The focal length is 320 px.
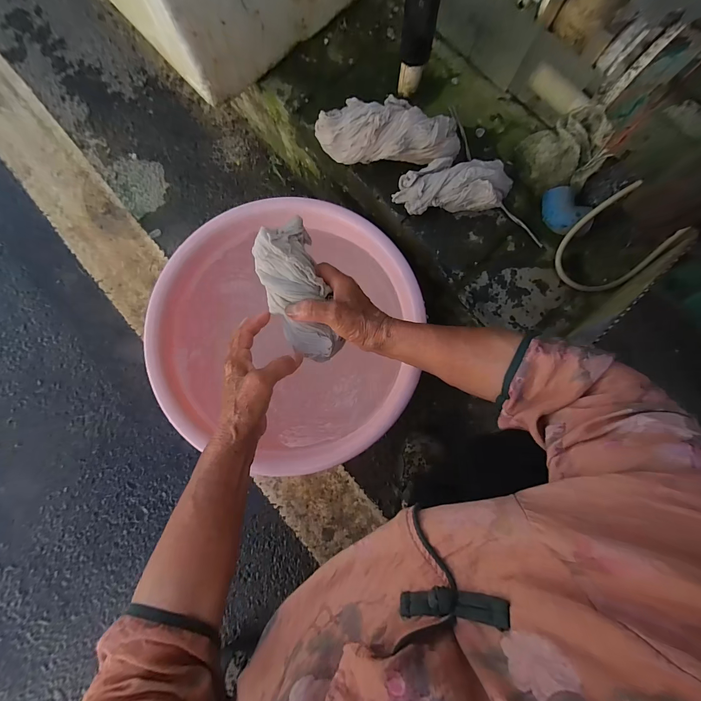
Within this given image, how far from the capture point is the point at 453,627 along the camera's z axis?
19.2cm

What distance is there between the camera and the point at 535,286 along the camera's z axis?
449 millimetres

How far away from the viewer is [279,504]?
0.62 m

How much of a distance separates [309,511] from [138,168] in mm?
838

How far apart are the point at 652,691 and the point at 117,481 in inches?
30.87

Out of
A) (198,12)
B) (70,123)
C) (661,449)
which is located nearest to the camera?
(661,449)

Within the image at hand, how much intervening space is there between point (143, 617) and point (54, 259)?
77.0 centimetres

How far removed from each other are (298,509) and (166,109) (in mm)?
932

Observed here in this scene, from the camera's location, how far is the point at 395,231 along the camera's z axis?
1.665ft

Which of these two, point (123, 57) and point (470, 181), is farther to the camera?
point (123, 57)

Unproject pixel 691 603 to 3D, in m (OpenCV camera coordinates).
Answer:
(0.145, 0.108, 0.134)

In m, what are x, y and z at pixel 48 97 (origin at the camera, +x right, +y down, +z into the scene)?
(-0.710, -0.595, 0.742)

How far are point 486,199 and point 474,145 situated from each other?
0.14 metres

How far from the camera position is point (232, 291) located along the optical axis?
0.58m

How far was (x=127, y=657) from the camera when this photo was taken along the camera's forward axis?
0.795 feet

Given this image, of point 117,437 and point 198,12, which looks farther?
point 117,437

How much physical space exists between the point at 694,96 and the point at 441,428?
0.54m

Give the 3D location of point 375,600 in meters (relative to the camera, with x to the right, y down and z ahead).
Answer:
(0.019, 0.187, 0.236)

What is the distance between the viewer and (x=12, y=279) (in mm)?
691

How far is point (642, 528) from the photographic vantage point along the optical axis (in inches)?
6.42

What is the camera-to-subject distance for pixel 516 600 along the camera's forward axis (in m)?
0.18

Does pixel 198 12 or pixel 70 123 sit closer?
pixel 198 12

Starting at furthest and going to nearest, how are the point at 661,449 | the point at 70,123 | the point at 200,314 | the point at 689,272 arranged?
the point at 70,123
the point at 200,314
the point at 689,272
the point at 661,449
